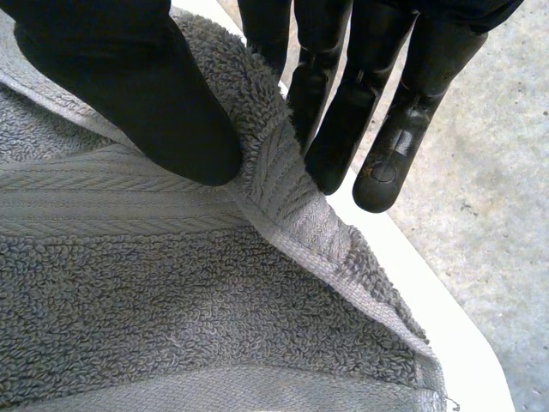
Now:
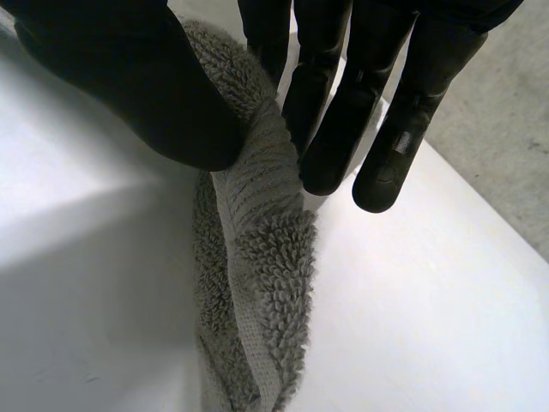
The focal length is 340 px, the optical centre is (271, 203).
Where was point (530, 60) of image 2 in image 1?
[467, 126]
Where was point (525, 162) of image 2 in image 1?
[457, 222]
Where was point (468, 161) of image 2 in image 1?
[406, 214]
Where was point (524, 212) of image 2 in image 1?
[453, 269]
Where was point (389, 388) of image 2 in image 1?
out of view
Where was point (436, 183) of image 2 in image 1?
[373, 236]
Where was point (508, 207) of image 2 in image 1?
[439, 263]
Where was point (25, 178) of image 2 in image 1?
out of view
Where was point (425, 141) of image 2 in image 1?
hidden
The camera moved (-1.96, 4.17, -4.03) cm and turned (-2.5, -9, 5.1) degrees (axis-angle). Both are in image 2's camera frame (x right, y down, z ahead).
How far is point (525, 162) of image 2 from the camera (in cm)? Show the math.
Match in image 1: (457, 222)
Lens distortion: small
Corrected for the turn = (457, 222) rotated by (2.5, 9, -5.1) degrees = (534, 187)
Shift in y = 187 - 162 = 25 px
Pixels from centre = 187 - 203 = -16 px
Depth = (focal length * move down - pixels from centre * move ahead) / shift = (340 * 4.17 - (-16) * (-4.03)) / 25 = (1417.8 - 64.48) / 25 = 1353.32 / 25 = 54.1 cm
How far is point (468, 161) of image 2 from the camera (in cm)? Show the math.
Match in image 1: (406, 214)
Lens distortion: small
Corrected for the turn = (406, 214) rotated by (2.5, 9, -5.1) degrees = (472, 184)
Shift in y = 184 - 161 = 23 px
Pixels from centre = 184 - 203 = -19 px
Depth = (focal length * move down - pixels from centre * move ahead) / shift = (340 * 4.17 - (-19) * (-4.03)) / 23 = (1417.8 - 76.57) / 23 = 1341.23 / 23 = 58.3 cm
